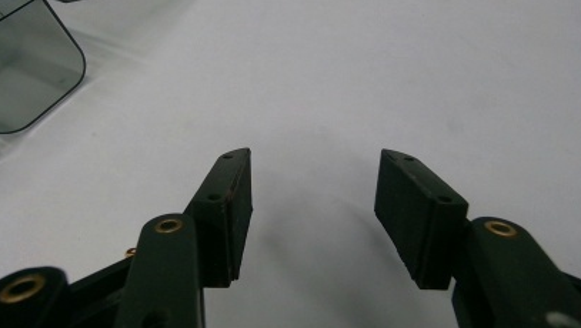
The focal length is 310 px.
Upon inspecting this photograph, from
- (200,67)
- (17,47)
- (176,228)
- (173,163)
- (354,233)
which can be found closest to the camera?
(176,228)

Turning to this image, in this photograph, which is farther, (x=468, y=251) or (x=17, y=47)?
(x=17, y=47)

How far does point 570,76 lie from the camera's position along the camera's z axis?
5.87 inches

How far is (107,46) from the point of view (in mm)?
190

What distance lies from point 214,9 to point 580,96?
20.5cm

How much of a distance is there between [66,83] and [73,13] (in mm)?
76

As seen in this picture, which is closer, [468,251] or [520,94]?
[468,251]

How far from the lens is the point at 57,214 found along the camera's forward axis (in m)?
0.128

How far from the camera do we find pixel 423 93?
15.0cm

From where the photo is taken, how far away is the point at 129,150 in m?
0.144

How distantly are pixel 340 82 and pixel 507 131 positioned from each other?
78 mm

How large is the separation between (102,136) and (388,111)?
0.139 metres

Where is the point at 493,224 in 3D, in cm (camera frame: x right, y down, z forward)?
(4.3, 1.3, 6.6)

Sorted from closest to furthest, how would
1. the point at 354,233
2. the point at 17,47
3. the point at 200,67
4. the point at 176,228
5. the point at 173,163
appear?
the point at 176,228
the point at 354,233
the point at 173,163
the point at 200,67
the point at 17,47

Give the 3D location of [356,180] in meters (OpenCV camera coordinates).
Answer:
(0.027, 0.007, 0.127)

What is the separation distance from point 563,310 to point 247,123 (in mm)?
125

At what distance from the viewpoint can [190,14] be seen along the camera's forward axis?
202 mm

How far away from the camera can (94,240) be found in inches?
4.75

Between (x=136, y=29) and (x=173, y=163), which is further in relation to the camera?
(x=136, y=29)

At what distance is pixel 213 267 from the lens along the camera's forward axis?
71 millimetres

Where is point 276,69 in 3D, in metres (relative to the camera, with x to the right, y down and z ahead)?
(-0.008, -0.051, 0.166)

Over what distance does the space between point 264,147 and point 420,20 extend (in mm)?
123

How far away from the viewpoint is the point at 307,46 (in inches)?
6.90
